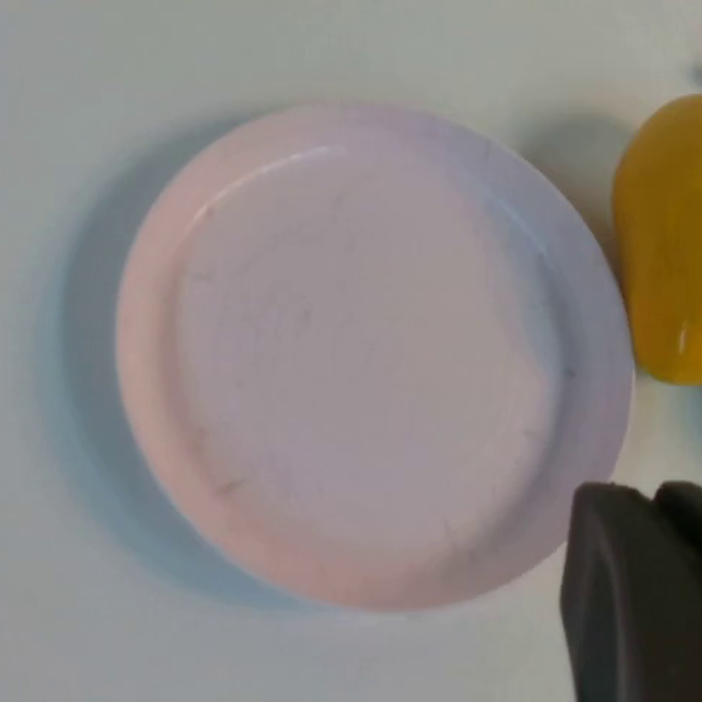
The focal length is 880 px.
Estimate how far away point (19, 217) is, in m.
0.32
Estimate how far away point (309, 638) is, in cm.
29.1
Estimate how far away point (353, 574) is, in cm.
29.2
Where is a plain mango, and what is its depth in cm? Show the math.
Position in the image: (699, 234)
Opposite edges: (696, 95), (696, 383)
Size in the image = 383 - 95 = 288 px
Physical size ≈ 10.6 cm
Depth = focal length × physical size / size in the image = 880 × 10.6 / 288 = 32.4 cm
